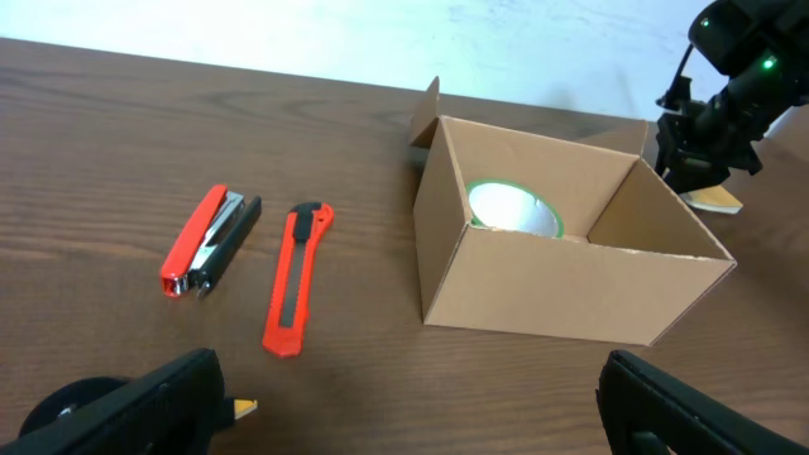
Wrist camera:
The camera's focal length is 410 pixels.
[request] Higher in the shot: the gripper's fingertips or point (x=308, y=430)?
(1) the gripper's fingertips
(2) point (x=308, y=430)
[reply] (1)
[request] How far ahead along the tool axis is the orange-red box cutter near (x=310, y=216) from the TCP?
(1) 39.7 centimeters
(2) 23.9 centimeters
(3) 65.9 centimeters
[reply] (2)
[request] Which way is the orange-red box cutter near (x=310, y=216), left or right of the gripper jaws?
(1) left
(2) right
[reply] (1)
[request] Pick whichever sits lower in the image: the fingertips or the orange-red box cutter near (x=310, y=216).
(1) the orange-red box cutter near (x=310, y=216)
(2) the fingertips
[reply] (2)
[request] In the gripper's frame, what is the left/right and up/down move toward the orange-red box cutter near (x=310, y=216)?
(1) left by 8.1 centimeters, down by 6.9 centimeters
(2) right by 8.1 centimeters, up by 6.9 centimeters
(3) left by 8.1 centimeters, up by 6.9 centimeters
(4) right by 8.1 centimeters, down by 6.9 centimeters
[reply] (1)
